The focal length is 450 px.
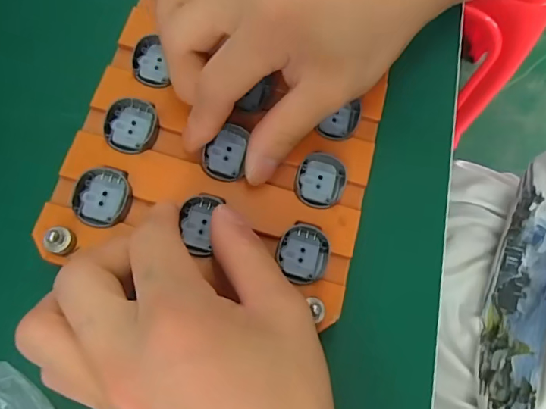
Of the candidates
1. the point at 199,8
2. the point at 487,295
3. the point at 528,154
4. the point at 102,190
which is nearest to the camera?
the point at 199,8

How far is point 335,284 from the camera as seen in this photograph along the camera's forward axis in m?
0.221

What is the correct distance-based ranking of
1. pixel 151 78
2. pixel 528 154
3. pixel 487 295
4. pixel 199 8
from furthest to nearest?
pixel 528 154 > pixel 487 295 > pixel 151 78 > pixel 199 8

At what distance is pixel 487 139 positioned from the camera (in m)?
1.093

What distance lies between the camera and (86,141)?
22.8cm

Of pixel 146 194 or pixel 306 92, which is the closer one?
pixel 306 92

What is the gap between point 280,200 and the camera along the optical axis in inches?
9.07

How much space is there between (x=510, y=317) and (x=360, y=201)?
0.148 m

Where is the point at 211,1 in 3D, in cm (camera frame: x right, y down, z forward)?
(-2.6, -8.8, 19.3)

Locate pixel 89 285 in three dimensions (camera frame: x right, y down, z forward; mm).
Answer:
(-66, 29, 161)

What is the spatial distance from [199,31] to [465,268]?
0.259 meters

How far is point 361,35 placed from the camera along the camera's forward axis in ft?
0.646

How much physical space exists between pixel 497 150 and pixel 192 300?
111.2 centimetres

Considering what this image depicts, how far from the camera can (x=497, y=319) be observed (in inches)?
11.93

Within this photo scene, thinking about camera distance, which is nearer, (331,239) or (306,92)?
(306,92)

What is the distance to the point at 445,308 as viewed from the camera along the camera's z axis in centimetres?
33.4

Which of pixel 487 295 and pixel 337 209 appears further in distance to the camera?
pixel 487 295

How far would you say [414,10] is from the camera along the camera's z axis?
0.686 feet

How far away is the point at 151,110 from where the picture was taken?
0.236 meters

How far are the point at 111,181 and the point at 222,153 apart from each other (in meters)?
0.057

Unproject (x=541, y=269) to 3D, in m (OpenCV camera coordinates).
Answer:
(0.175, 0.042, 0.291)

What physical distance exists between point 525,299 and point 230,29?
25.1 centimetres

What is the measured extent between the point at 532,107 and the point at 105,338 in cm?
124.9
